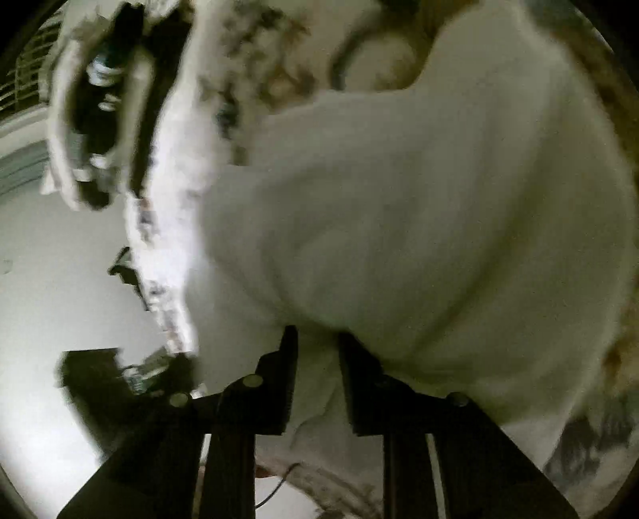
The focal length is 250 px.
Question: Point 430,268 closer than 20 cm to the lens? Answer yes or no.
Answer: yes

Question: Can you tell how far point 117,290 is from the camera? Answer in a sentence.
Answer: I'd estimate 134.5 cm.

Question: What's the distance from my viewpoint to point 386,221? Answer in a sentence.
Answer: Its depth is about 8.2 cm.

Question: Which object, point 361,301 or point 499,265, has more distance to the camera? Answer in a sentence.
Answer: Point 361,301 is more distant.

